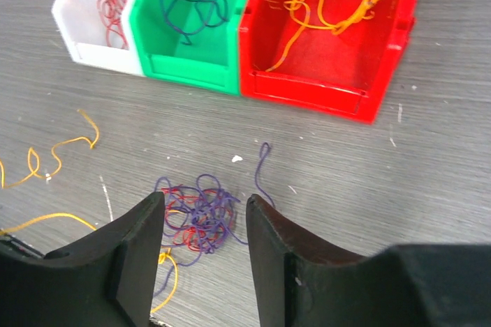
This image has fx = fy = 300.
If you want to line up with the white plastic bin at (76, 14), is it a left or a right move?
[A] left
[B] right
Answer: [A] left
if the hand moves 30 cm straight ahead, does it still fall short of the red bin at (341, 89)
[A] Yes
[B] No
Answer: [B] No
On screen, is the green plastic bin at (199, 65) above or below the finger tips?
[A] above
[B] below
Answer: [A] above
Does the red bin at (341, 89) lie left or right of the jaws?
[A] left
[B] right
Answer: [B] right
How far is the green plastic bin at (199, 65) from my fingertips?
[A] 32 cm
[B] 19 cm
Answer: [B] 19 cm
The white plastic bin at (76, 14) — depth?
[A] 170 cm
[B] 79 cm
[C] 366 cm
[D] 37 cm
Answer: [D] 37 cm
